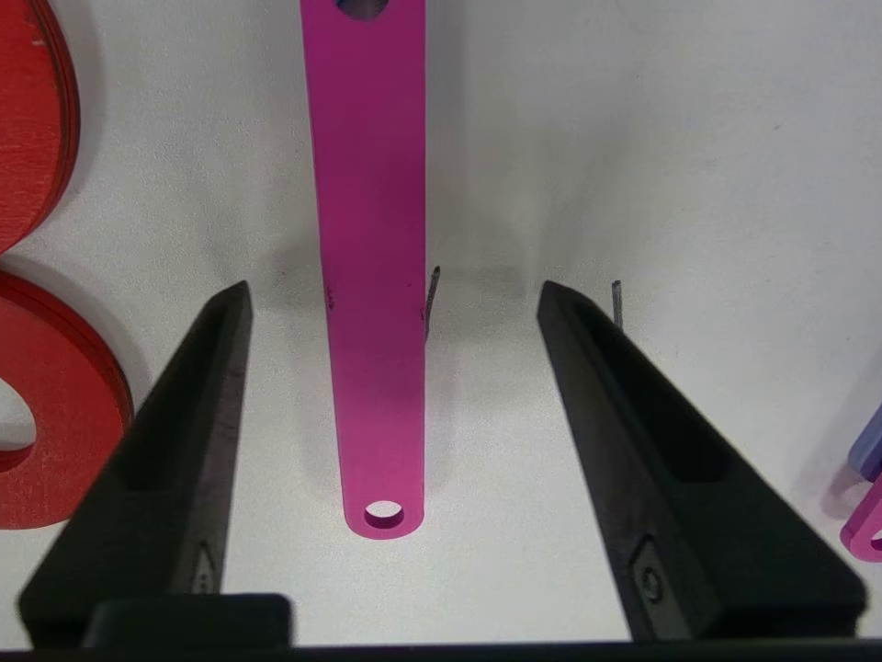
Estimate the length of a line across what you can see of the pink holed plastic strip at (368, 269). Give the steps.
Actual size ≈ 2.0 cm
Edge pixels: (322, 269), (424, 269)
Apparent size = 424 - 322 = 102 px
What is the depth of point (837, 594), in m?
0.065
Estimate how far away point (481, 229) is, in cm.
12.2
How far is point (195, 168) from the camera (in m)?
0.115
